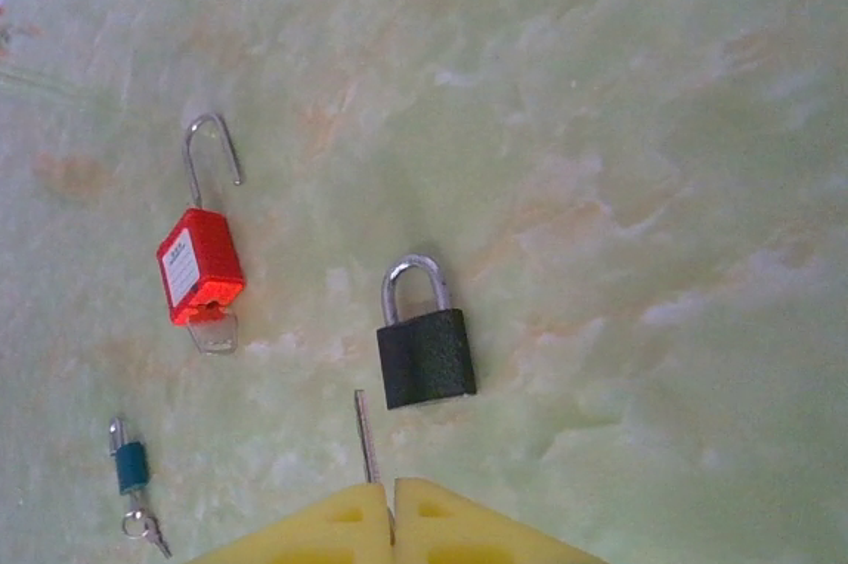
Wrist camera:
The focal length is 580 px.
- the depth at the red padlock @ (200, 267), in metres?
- 0.266 m.
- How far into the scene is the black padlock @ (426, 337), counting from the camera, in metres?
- 0.185 m.
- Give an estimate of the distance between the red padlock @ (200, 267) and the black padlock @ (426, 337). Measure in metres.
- 0.130 m.
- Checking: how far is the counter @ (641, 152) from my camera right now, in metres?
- 0.155 m.
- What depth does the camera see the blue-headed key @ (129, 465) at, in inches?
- 12.8 in.
